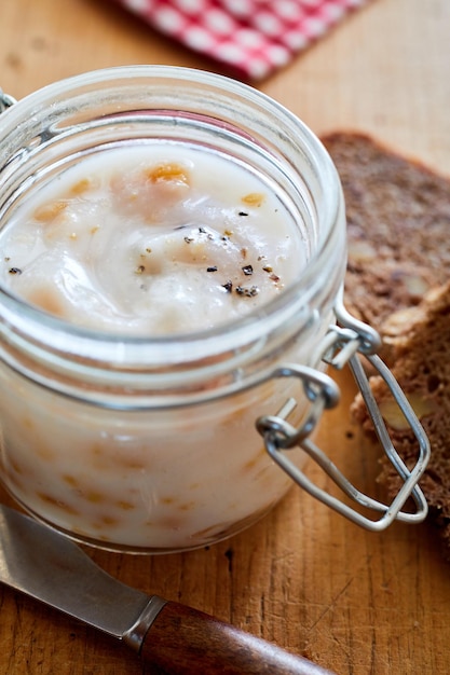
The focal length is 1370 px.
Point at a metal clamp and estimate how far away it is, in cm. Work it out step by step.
Pixel: (326, 398)
Edge pixels: (337, 305), (380, 529)
Size in the image = √((380 - 337)² + (529 - 305)²) = 228 px
True size ≈ 5.3 cm
Depth = focal length × true size / size in the image = 1370 × 5.3 / 228 = 31.8 cm
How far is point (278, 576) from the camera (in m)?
0.366
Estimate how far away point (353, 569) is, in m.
0.368
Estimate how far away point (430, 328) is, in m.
0.407
